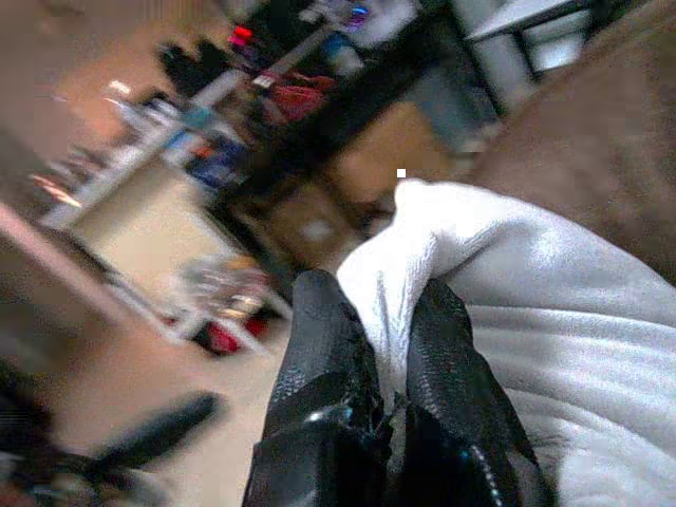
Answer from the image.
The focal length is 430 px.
- the spot at column 418, row 363 to the spot at column 481, row 282 straight line (centimetres): 3.9
- deeper of the spot at column 418, row 363 and the spot at column 583, row 297: spot at column 583, row 297
- the spot at column 595, row 389 or the spot at column 599, row 136 farther away: spot at column 599, row 136
